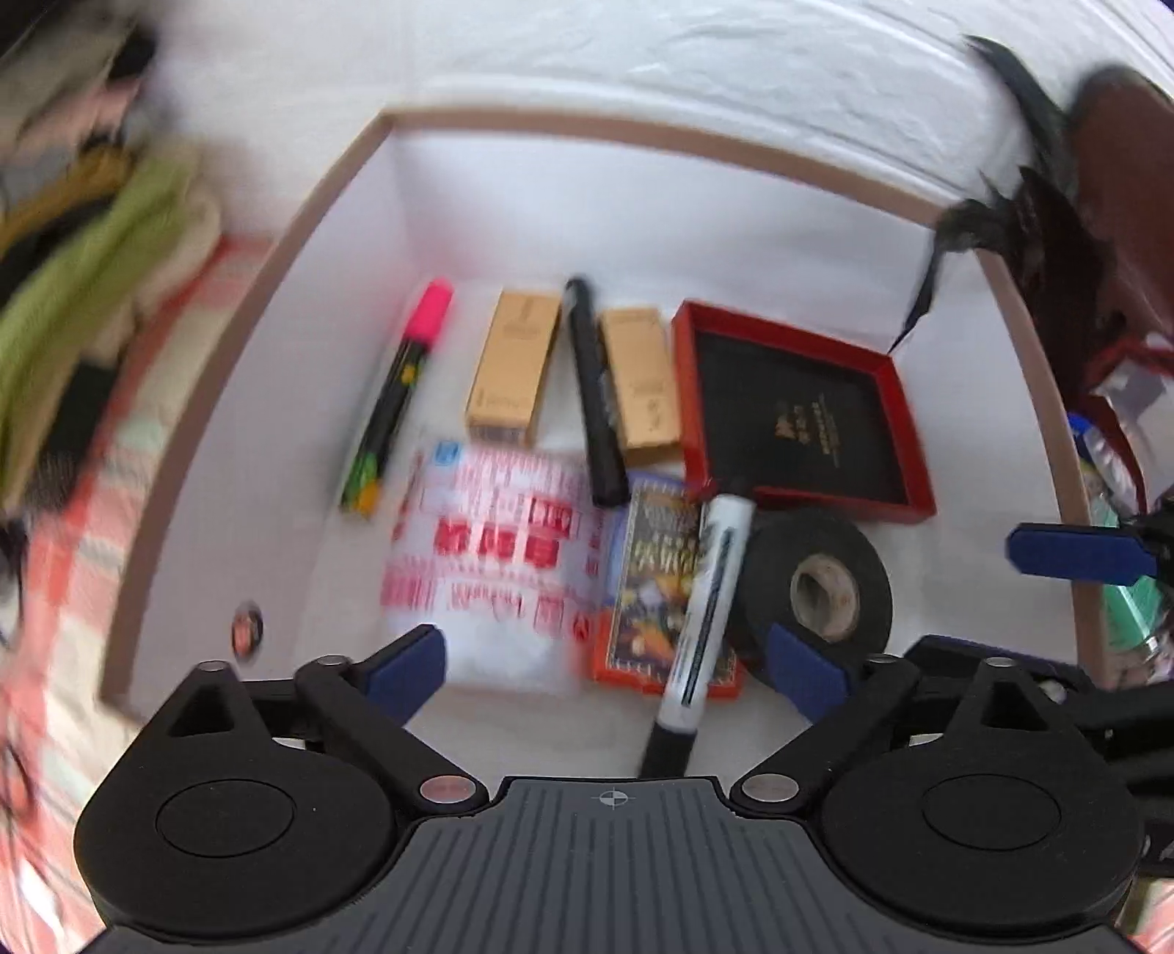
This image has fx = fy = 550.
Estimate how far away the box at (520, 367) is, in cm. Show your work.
True span ≈ 3.2 cm
Edge pixels: (479, 359), (545, 373)
Span in pixels = √((545 − 479)² + (373 − 359)²) = 67 px
Depth = focal length × true span / span in pixels = 550 × 3.2 / 67 = 26.3 cm
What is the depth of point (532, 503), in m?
0.216
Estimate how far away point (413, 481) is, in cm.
22.1
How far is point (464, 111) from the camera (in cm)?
19.7
